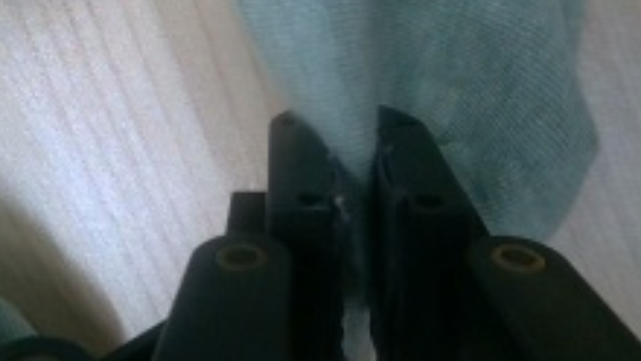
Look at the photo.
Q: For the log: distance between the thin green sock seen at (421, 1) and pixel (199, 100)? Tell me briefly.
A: About 0.058 m apart.
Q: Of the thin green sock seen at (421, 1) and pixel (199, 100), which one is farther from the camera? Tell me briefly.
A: My answer is pixel (199, 100).
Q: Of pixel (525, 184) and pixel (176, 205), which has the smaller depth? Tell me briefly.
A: Pretty sure it's pixel (525, 184).
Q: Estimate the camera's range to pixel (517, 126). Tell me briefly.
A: Pixel (517, 126) sits about 0.088 m away.
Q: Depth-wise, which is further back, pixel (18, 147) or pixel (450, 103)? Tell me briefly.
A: Probably pixel (18, 147).
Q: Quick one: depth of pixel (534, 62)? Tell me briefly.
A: 0.085 m, roughly.
